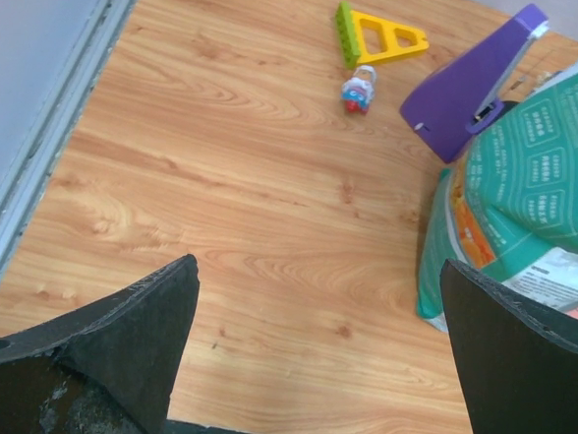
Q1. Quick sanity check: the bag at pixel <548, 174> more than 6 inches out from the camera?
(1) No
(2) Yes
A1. 2

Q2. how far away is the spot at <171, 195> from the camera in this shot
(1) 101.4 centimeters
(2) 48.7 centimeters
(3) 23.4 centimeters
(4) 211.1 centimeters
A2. 2

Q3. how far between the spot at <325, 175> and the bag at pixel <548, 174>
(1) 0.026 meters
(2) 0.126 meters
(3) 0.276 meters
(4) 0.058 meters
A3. 3

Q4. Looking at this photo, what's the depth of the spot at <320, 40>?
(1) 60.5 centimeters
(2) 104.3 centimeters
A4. 1

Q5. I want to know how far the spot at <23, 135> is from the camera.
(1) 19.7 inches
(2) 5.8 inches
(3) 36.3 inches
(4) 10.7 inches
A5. 1

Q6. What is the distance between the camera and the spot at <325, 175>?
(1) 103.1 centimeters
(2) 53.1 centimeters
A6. 2

